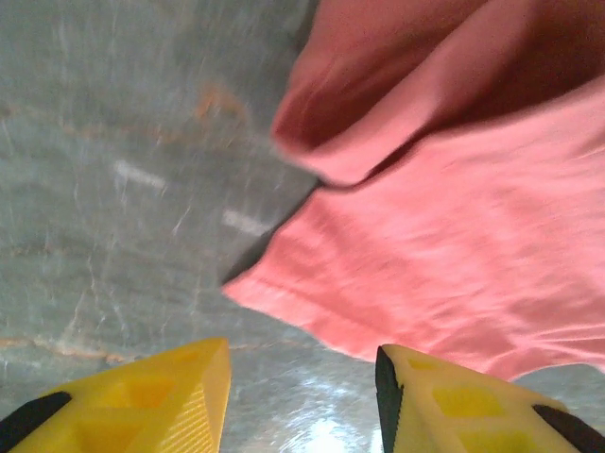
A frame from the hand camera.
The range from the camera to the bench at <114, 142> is 13.2 centimeters.
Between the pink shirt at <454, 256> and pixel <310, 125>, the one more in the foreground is pixel <310, 125>.
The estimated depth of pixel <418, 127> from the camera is 10.9 centimeters.
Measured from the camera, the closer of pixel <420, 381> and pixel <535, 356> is pixel <420, 381>.
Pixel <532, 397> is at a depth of 6.4 centimeters.
